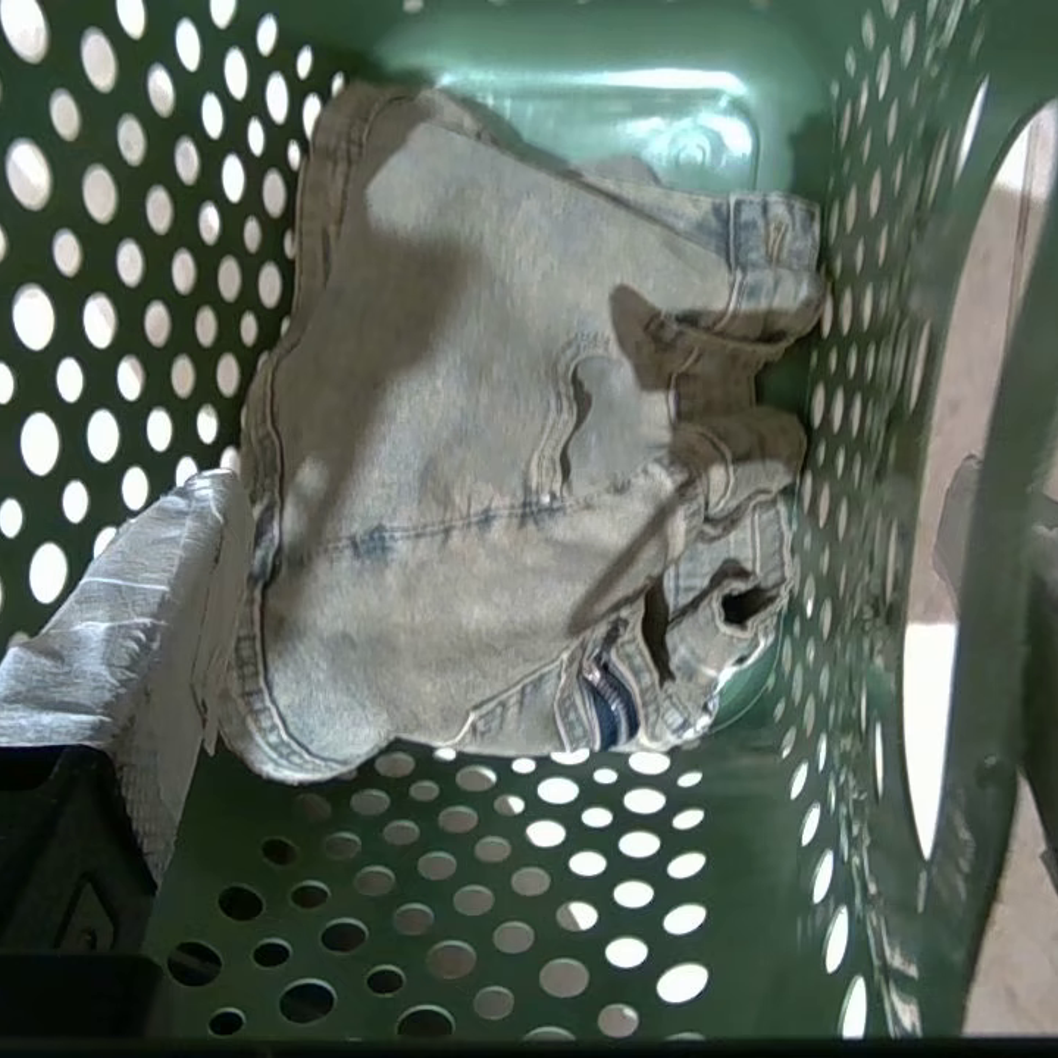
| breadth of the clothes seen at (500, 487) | 22.1 centimeters |
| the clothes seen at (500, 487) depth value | 36.0 centimeters |
